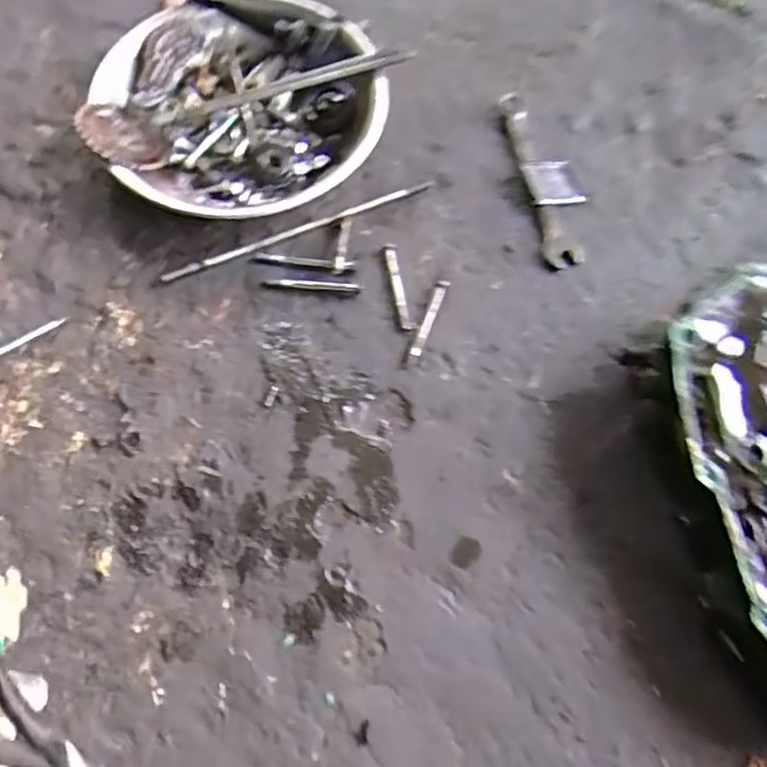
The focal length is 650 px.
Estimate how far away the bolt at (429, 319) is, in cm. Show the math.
Edges: (444, 280), (412, 358)
Real span ≈ 5.7 cm
Span in the image = √((444 - 412)² + (358 - 280)²) = 84 px
Distance from the camera = focal length · real span / span in the image = 650 · 5.7 / 84 = 44.1 cm
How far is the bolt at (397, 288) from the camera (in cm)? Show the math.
Edges: (386, 245), (408, 331)
Real span ≈ 6.1 cm
Span in the image = √((408 - 386)² + (331 - 245)²) = 89 px
Distance from the camera = focal length · real span / span in the image = 650 · 6.1 / 89 = 44.6 cm
